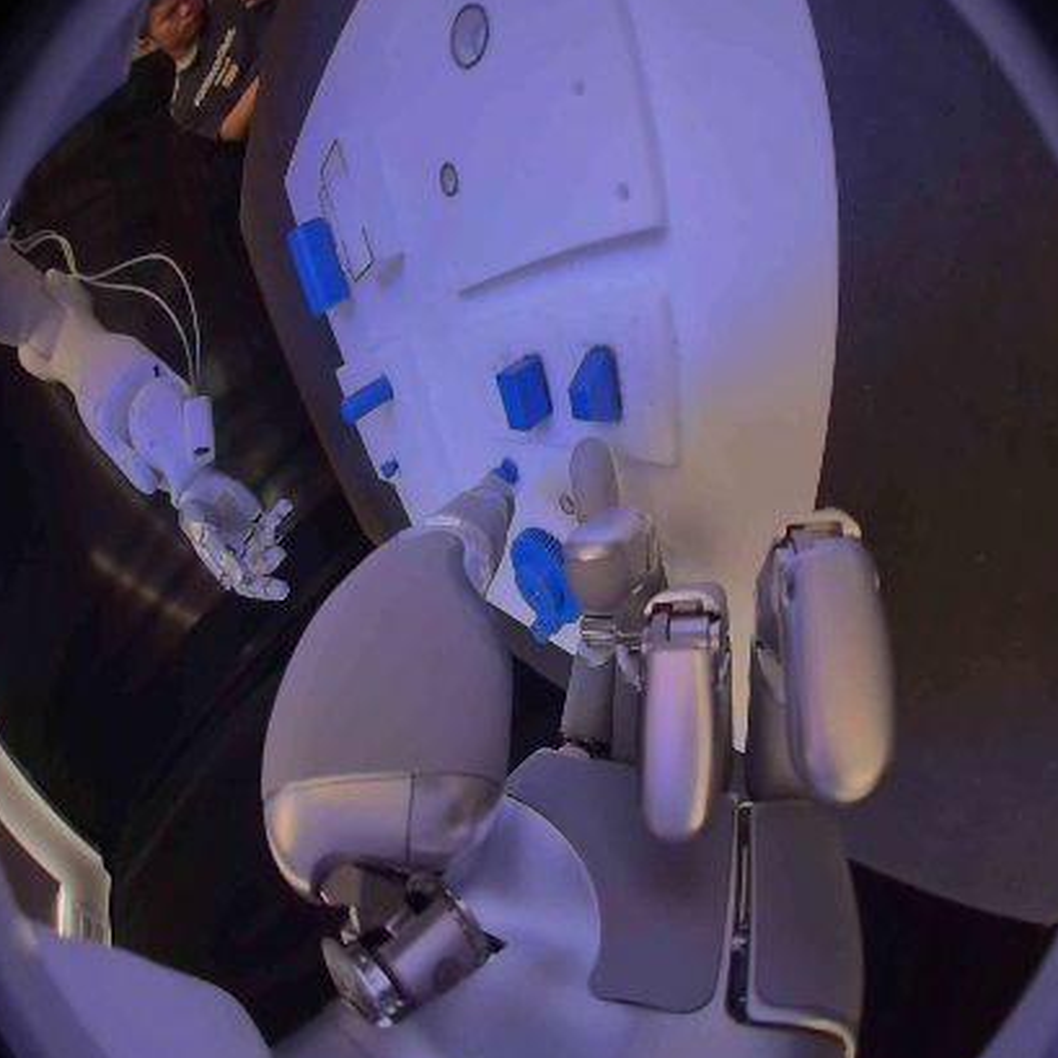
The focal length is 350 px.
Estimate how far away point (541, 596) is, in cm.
22.7
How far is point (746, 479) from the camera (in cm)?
11.9
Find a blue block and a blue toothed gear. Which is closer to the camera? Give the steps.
Blue block: at (526, 394), depth ≈ 14.0 cm
Blue toothed gear: at (534, 557), depth ≈ 21.7 cm
Compare the depths: 14.0 < 21.7
Answer: blue block
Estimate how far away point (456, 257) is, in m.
0.140
